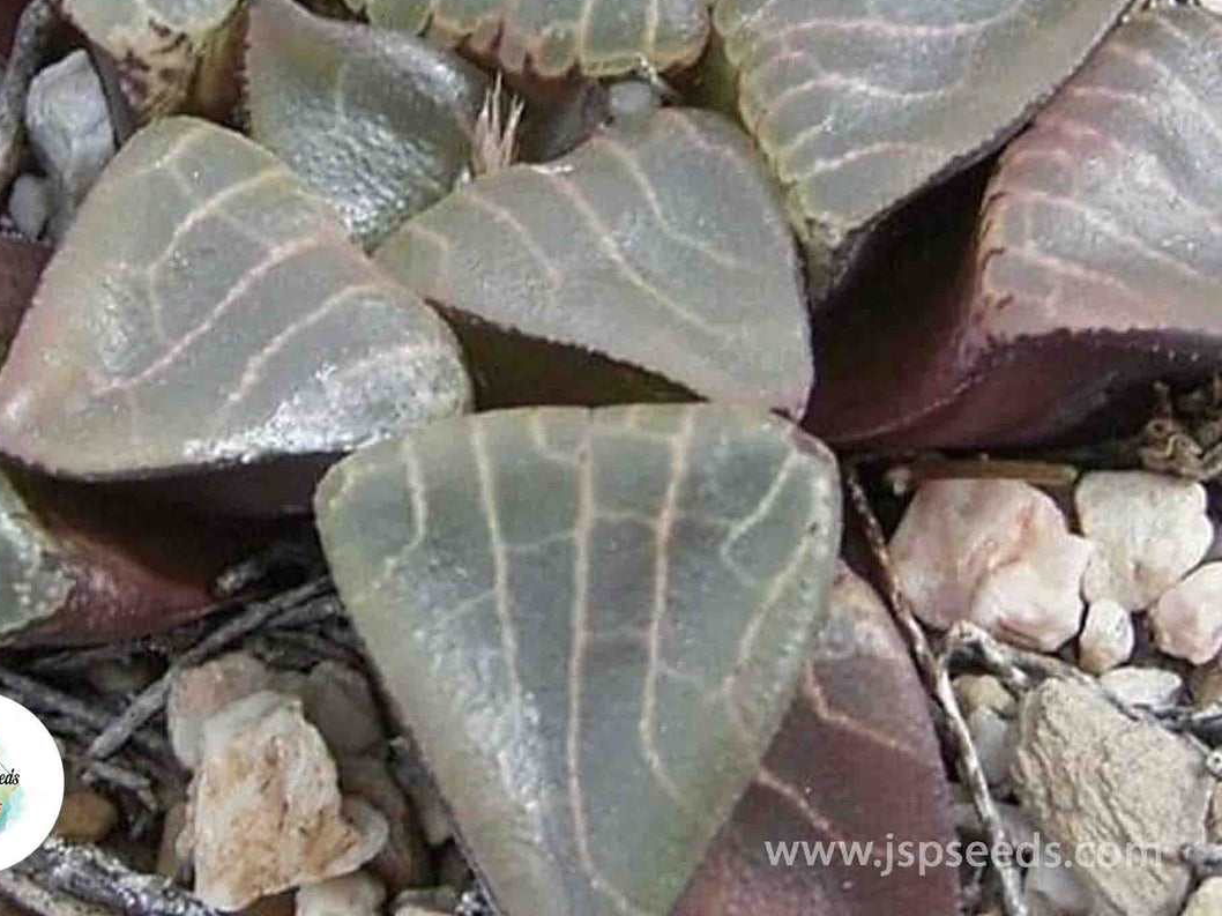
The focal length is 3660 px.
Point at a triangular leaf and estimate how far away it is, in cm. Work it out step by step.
Location: (211, 329)
Edges: (24, 326), (453, 339)
Apparent size = √((453 − 24)² + (339 − 326)²) = 429 px
True size ≈ 2.0 cm
Distance from the camera = focal length × true size / apparent size = 3660 × 2.0 / 429 = 17.1 cm
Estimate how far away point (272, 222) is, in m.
0.18
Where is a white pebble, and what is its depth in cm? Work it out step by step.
Location: (991, 560)
Edges: (903, 516), (1081, 603)
Apparent size = √((1081 − 903)² + (603 − 516)²) = 198 px
True size ≈ 1.0 cm
Distance from the camera = focal length × true size / apparent size = 3660 × 1.0 / 198 = 18.5 cm
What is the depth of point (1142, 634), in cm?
18.9
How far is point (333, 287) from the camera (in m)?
0.17
